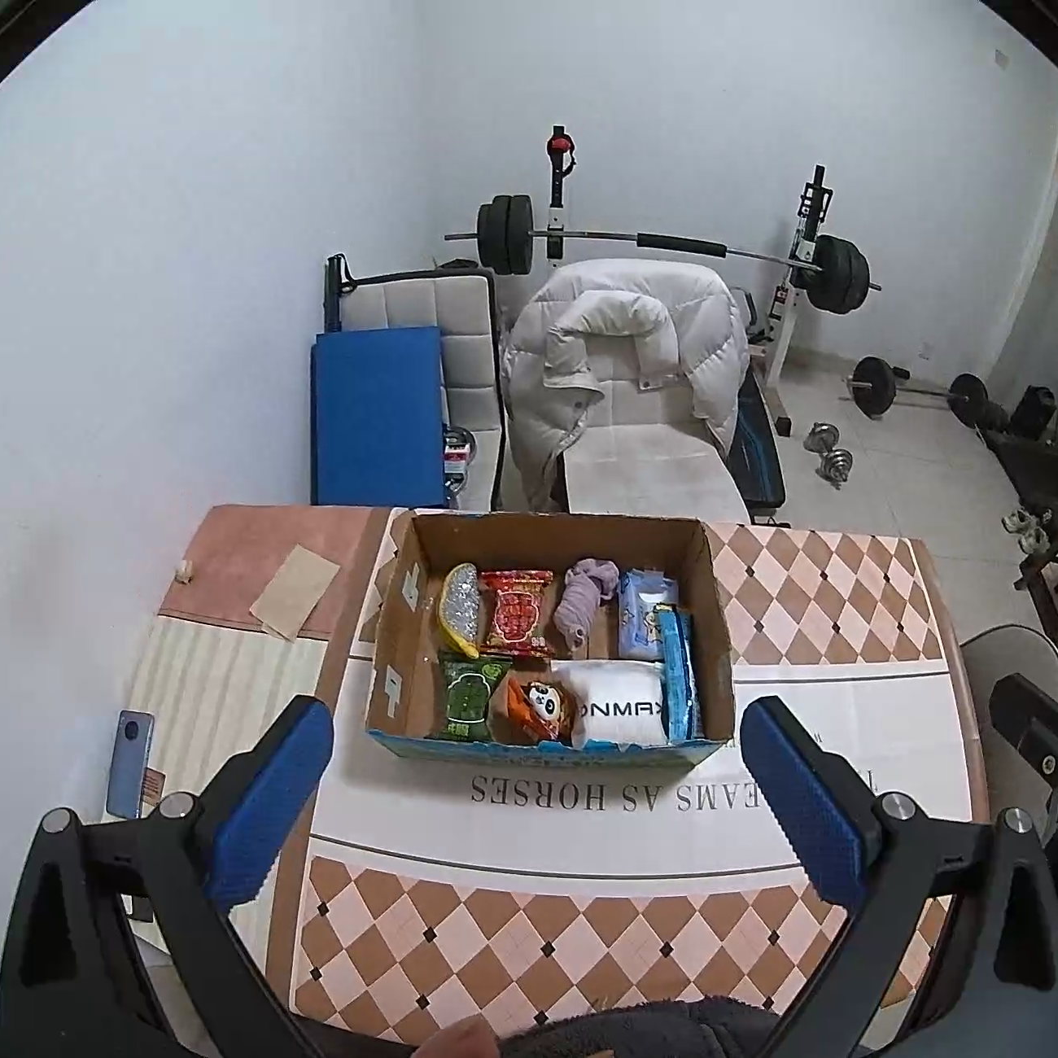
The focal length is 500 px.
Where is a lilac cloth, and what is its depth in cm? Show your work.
Pixel: (583, 603)
Endpoints: (560, 634), (606, 560)
Size in the image = √((606 − 560)² + (634 − 560)²) = 87 px
Actual size ≈ 10.3 cm
Depth = focal length × actual size ÷ size in the image = 500 × 10.3 ÷ 87 = 59.2 cm
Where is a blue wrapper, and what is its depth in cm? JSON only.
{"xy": [679, 680], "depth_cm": 50.0}
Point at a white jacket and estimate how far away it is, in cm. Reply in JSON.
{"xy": [658, 356], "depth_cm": 110.2}
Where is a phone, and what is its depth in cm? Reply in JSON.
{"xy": [128, 762], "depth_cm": 46.9}
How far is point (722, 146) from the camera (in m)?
1.390
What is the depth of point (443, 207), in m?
1.728
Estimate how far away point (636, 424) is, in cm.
125.1
